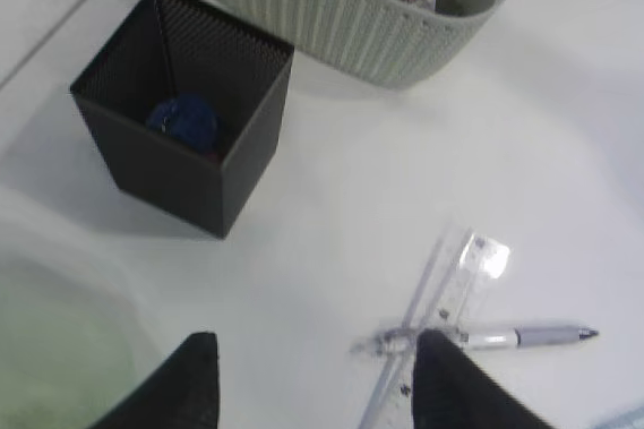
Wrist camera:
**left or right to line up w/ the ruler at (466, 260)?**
right

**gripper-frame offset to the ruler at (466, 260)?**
right: 9.6 cm, down: 7.4 cm and forward: 21.9 cm

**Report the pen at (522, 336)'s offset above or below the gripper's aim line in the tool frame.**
down: 10.7 cm

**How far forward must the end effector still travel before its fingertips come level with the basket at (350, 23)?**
24.2 cm

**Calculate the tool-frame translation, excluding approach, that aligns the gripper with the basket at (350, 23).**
right: 2.1 cm and up: 6.6 cm

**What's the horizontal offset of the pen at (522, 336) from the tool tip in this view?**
right: 12.3 cm

